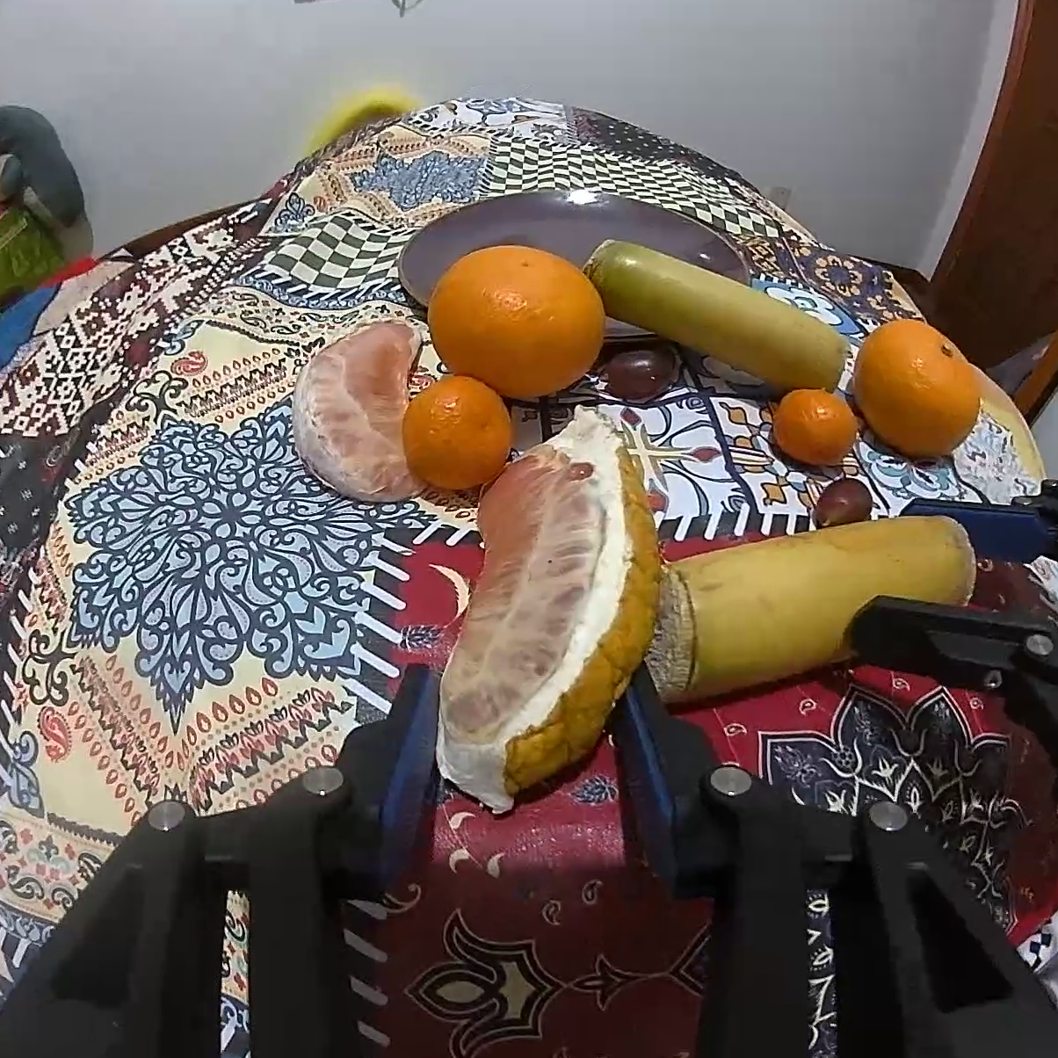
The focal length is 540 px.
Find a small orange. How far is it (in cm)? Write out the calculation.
Pixel: (457, 429)
Opposite edges: (402, 432), (511, 432)
Apparent size = 511 − 402 = 109 px
Physical size ≈ 3.5 cm
Depth = focal length × physical size / apparent size = 540 × 3.5 / 109 = 17.3 cm
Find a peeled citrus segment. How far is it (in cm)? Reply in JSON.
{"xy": [350, 394], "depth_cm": 18.0}
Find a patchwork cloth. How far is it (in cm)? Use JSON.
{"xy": [155, 612], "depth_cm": 12.8}
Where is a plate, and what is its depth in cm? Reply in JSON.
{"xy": [564, 223], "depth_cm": 30.5}
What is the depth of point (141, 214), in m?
1.010
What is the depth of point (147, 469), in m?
0.161
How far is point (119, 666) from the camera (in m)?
0.119
